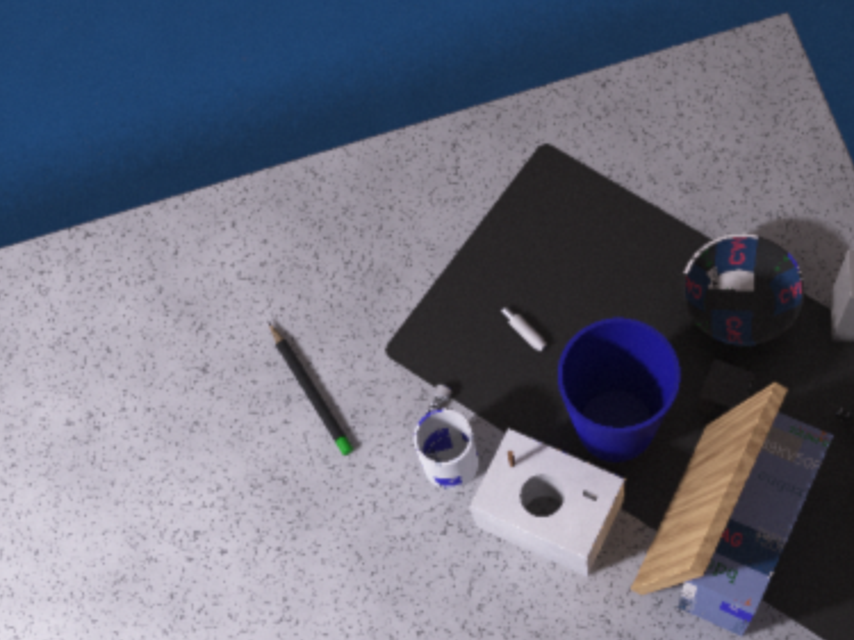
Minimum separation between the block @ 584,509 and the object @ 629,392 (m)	0.016
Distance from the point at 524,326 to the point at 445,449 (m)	0.112
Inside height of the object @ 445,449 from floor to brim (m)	0.053
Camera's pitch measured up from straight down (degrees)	24
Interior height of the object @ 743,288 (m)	0.025
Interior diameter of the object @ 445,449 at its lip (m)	0.037
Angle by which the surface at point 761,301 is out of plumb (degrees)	89
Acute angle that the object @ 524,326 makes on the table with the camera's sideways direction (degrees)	49
